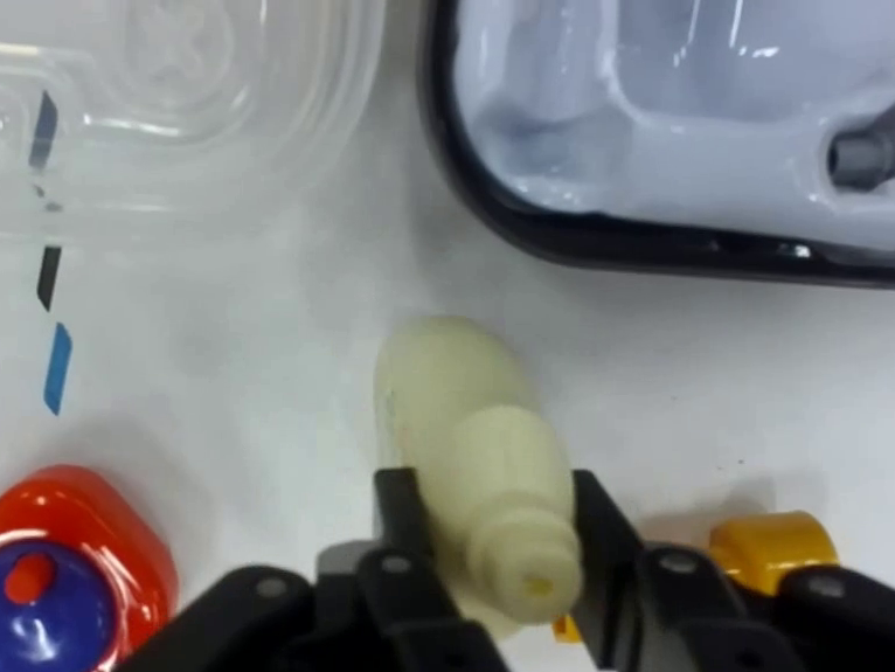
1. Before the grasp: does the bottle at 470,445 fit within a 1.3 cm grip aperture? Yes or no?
no
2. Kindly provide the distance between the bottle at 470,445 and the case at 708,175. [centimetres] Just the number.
6.4
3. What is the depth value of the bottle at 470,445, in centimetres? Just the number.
15.3
